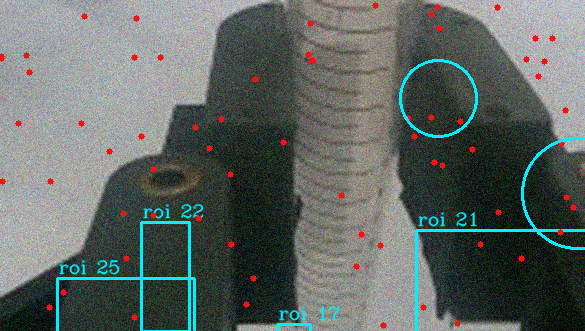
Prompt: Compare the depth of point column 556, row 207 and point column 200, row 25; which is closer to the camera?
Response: Point column 556, row 207, it seems.

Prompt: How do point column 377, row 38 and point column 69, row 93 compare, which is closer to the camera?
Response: That's point column 377, row 38.

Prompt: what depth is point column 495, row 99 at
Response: Looks like 7.8 cm.

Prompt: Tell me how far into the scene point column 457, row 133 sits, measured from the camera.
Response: Its depth is about 7.7 cm.

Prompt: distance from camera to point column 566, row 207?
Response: Point column 566, row 207 sits about 7.0 cm away.

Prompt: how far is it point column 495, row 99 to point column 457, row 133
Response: roughly 0.6 cm

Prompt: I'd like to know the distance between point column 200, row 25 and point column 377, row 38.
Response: About 28.6 cm apart.

